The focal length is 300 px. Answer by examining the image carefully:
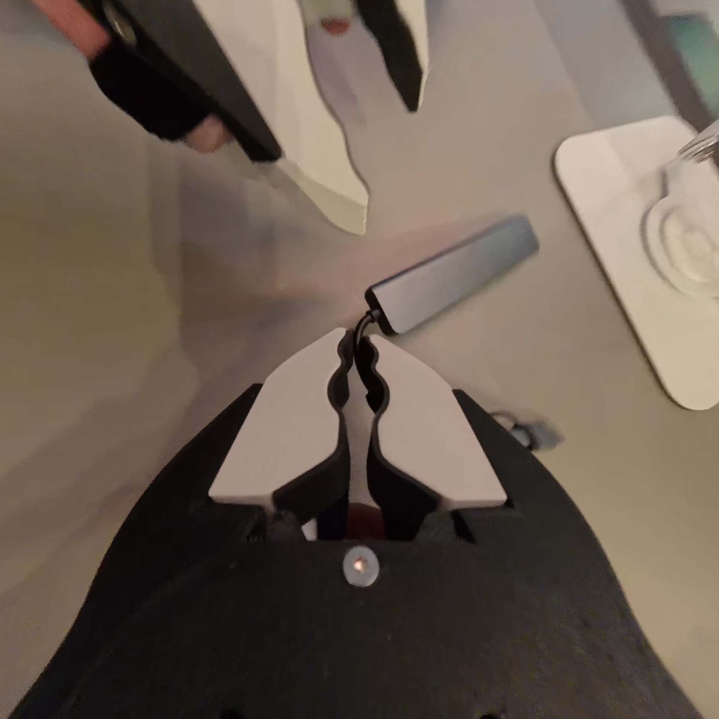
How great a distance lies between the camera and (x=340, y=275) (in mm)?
181

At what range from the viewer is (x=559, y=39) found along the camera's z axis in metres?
0.261

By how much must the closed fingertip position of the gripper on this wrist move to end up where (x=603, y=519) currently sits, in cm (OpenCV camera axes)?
(15.2, 11.0, 4.5)

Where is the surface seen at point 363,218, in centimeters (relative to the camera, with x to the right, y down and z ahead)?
(0.2, -5.9, 12.7)

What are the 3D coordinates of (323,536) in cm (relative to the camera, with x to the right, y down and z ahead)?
(-1.8, 8.9, 15.2)

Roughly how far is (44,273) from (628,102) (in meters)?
0.450

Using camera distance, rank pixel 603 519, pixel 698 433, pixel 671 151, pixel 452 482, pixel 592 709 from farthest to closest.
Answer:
pixel 671 151 > pixel 698 433 > pixel 603 519 > pixel 452 482 > pixel 592 709

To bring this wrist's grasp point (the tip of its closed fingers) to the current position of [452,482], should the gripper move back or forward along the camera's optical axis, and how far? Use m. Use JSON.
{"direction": "back", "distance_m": 0.077}

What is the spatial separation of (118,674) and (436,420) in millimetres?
72

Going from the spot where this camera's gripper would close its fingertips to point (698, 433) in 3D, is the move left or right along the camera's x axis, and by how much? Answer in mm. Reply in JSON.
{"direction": "right", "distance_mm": 244}

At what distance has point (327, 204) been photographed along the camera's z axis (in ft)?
0.364

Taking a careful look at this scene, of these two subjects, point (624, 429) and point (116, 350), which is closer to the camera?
point (116, 350)

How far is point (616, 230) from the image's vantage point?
0.758 feet

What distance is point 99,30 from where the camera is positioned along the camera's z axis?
0.076m

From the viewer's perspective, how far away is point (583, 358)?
20.8cm

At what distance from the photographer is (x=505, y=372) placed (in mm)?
193

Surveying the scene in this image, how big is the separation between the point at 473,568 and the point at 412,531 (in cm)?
11.3

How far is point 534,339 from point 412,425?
0.162m

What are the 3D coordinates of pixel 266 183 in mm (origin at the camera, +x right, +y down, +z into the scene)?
(-56, -105, 181)

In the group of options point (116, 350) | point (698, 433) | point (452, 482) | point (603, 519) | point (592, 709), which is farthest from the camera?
point (698, 433)

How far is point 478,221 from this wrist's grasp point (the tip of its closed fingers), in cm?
13.6

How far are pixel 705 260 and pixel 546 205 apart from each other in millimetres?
135

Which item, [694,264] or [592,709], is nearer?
[592,709]

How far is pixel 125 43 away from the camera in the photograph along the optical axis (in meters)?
0.063

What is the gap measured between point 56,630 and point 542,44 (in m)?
0.489

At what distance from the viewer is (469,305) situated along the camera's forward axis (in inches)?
7.72

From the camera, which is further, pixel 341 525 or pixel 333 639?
pixel 341 525
